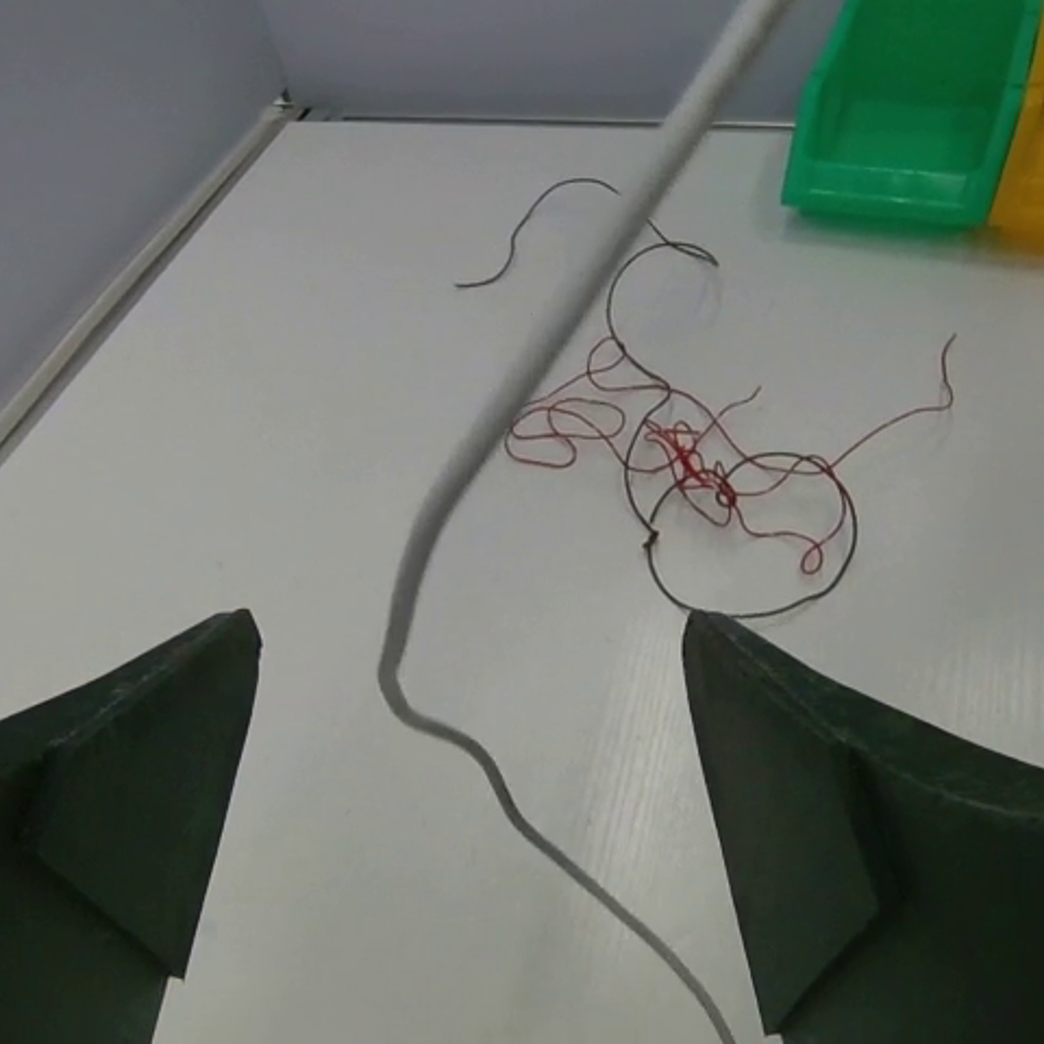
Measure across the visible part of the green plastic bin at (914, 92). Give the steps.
Actual size ≈ 12.1 cm
Edge pixels: (809, 82), (1013, 124)
Apparent size = √((1013 - 809)² + (124 - 82)²) = 208 px
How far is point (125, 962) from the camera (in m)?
0.100
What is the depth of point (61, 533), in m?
0.504
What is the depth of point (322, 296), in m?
0.603
